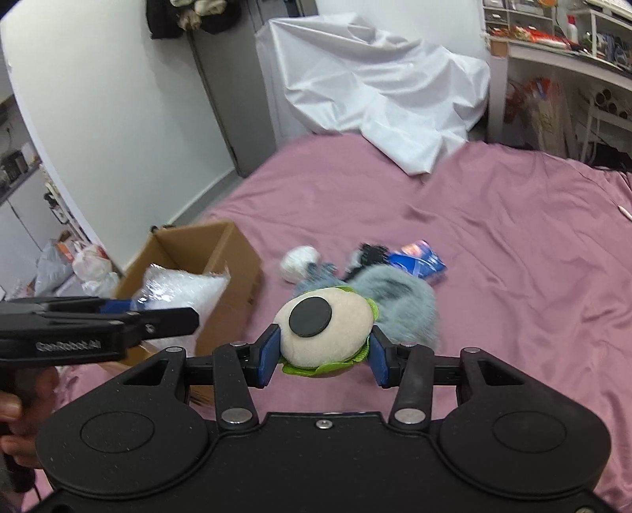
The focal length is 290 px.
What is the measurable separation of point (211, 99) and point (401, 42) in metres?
1.146

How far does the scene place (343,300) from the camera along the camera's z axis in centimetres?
14.1

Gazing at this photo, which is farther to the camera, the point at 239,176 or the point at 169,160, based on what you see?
the point at 239,176

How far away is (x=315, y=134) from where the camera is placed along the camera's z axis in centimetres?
72.2

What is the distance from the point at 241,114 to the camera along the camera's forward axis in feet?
4.661

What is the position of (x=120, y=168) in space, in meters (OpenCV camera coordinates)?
(-0.955, -0.430, 1.095)

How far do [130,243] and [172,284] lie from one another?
4.408 ft

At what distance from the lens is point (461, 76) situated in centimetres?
55.0

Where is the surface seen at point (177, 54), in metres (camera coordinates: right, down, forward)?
(-0.772, -1.080, 1.122)

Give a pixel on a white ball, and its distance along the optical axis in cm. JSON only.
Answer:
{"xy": [298, 263], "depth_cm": 35.7}

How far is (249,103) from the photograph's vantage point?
1.346 metres

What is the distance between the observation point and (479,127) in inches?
25.45

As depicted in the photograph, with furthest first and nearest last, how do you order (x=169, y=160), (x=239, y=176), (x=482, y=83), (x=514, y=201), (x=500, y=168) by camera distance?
(x=239, y=176) > (x=169, y=160) > (x=482, y=83) > (x=500, y=168) > (x=514, y=201)

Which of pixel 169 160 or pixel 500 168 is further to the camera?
pixel 169 160

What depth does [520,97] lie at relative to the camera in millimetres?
577

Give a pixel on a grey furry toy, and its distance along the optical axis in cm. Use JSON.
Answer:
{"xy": [399, 300], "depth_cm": 23.7}

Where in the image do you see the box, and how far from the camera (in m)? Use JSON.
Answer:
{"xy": [233, 257], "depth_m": 0.322}

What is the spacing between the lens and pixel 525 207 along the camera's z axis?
0.356 metres

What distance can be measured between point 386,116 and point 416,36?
47.4cm

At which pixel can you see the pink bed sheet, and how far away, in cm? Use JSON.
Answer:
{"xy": [494, 245], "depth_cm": 32.6}

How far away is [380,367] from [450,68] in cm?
74.1

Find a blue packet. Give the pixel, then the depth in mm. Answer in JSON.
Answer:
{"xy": [421, 263], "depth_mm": 311}
